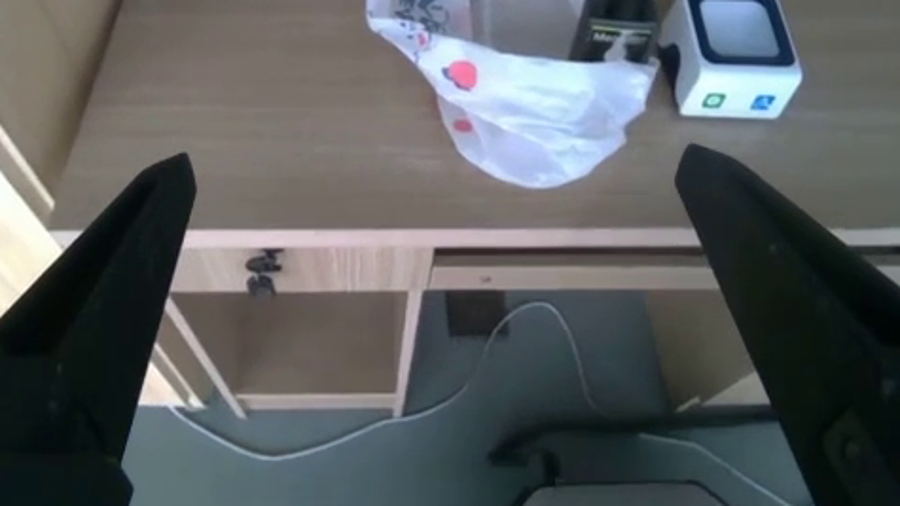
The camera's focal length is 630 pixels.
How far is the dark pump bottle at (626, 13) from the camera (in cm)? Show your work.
Physical span ≈ 5.9 cm
Endpoints: (582, 13), (654, 13)
Span in pixels = 654 - 582 = 72 px
Distance = focal length * physical span / span in pixels = 630 * 5.9 / 72 = 51.6 cm
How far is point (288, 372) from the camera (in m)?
1.067
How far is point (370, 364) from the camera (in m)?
1.077
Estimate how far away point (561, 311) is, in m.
1.252
